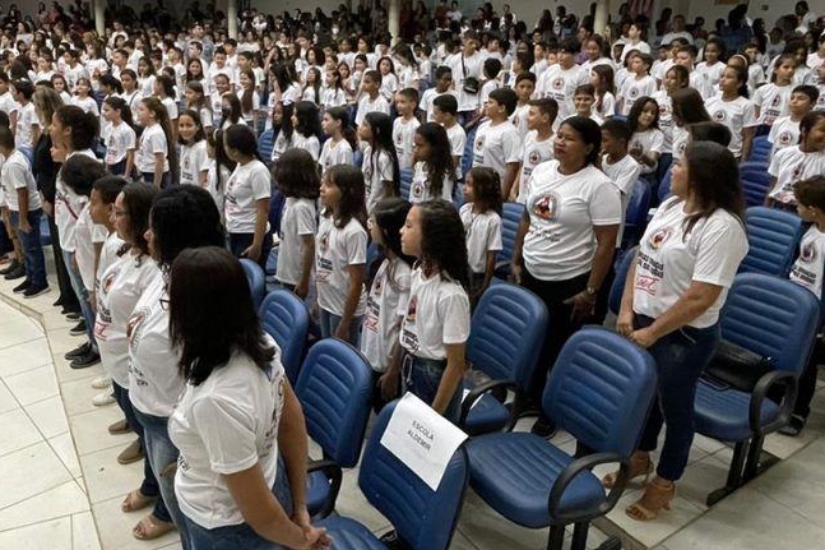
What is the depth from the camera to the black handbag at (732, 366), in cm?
298.0
